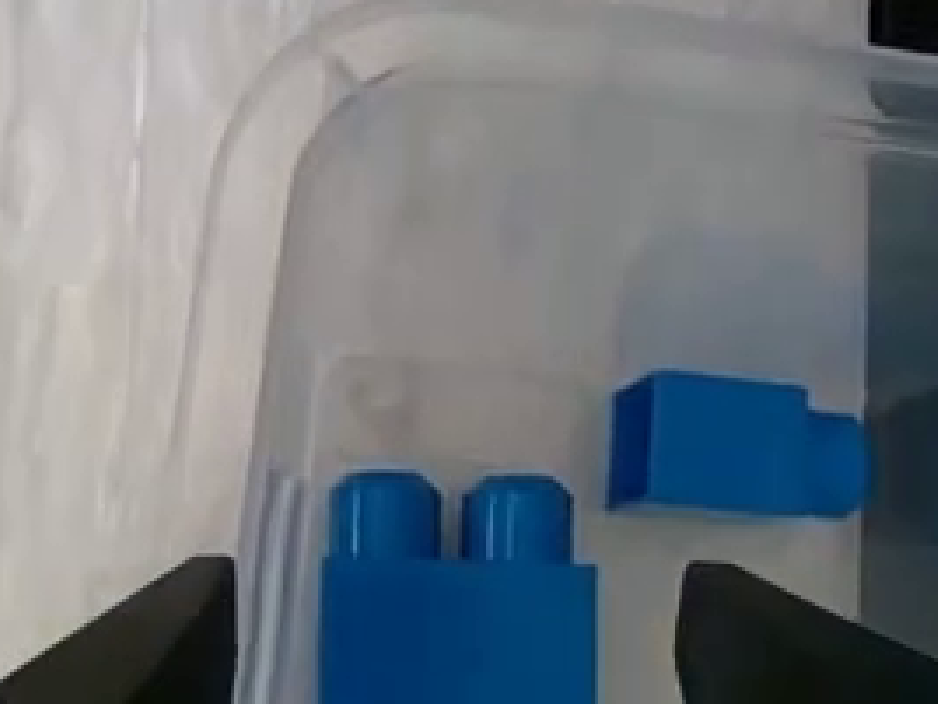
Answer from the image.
Ignore everything else; how wide is the blue block near x=719, y=443, in cm? Use a full sentence. To fit around the blue block near x=719, y=443, the fingers should spread 3.1 cm.
What would the blue block near x=719, y=443 measure tip to tip, in cm? Use a full sentence. In real life, the blue block near x=719, y=443 is about 5.8 cm long.
Could you estimate how far the blue block near x=719, y=443 is from the camera, in cm? Use a full sentence. The estimated depth of the blue block near x=719, y=443 from the camera is 25.9 cm.
